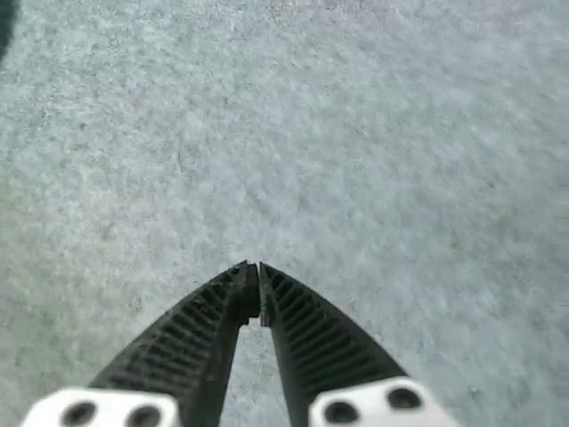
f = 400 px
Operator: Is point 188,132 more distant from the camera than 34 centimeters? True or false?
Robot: False
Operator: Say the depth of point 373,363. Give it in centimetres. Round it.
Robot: 9 centimeters
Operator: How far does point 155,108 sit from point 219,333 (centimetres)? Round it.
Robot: 20 centimeters
